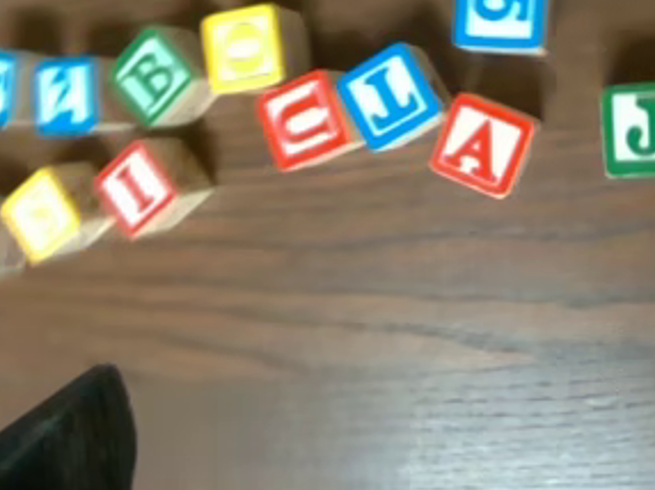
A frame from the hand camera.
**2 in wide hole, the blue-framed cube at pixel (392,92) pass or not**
Yes.

